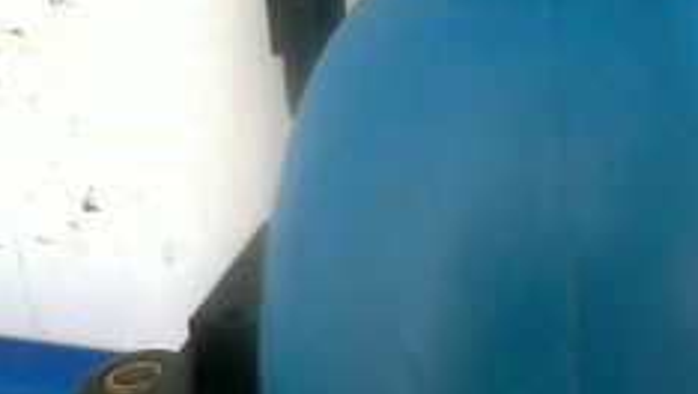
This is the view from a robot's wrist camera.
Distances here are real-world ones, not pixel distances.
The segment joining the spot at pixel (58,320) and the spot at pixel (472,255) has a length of 32.2 cm.
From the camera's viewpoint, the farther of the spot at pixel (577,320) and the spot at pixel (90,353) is the spot at pixel (90,353).
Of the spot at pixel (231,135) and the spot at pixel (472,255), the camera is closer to the spot at pixel (472,255).
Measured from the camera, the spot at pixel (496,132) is 6.6 cm away.
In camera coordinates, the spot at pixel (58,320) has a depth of 33.9 cm.
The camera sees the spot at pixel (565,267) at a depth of 6.2 cm.
